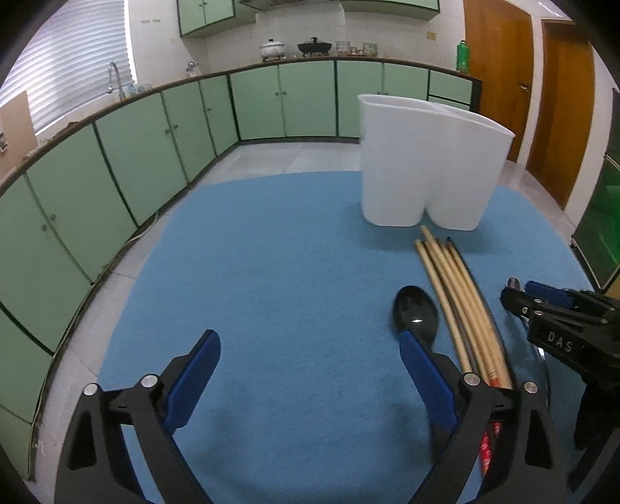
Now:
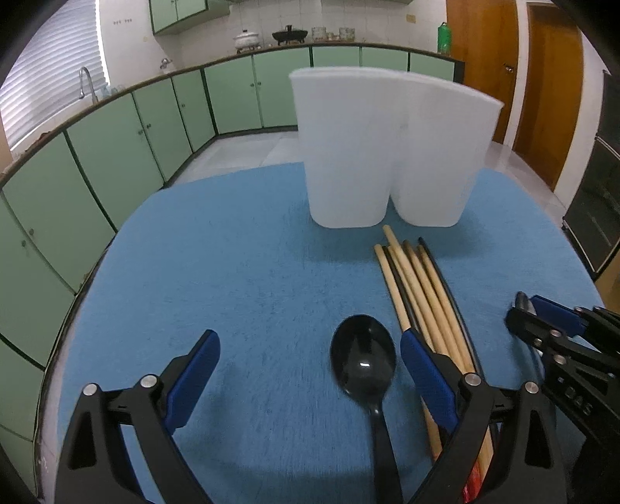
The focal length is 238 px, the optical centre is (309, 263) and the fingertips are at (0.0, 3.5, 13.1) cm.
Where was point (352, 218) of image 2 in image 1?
[398, 218]
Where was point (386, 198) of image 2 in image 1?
[423, 204]
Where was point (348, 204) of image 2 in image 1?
[396, 206]
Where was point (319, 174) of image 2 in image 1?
[374, 181]
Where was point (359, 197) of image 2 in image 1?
[405, 201]
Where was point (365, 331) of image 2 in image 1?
[417, 293]
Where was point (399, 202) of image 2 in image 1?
[431, 208]
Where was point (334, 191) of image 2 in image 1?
[387, 195]
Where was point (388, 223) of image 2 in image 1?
[424, 224]
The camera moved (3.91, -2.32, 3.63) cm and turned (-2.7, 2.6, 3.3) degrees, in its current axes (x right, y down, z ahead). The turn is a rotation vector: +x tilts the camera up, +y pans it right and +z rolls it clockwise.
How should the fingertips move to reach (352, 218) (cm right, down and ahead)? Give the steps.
Match in image 1: (398, 218)
Lens distortion: too large to triangulate
Estimated depth ≈ 18.5 cm
Right of the camera = (x − centre x) × depth / focal length = (352 − 309) × 18.5 / 238 = 3.3 cm
Down from the camera = (y − centre y) × depth / focal length = (218 − 263) × 18.5 / 238 = -3.5 cm
Offset = (right, down, depth) − fingertips = (3.3, -3.5, 18.5) − (0.0, 3.5, 13.1) = (3.3, -7.0, 5.4) cm
Is that point where the fingertips would close? no
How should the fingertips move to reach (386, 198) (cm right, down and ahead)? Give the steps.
Match in image 1: (423, 204)
Lens distortion: too large to triangulate
Estimated depth ≈ 18.0 cm
Right of the camera ≈ 6.2 cm
Down from the camera ≈ -5.2 cm
Offset = (right, down, depth) − fingertips = (6.2, -5.2, 18.0) − (0.0, 3.5, 13.1) = (6.2, -8.7, 4.9) cm
Is that point where the fingertips would close? no
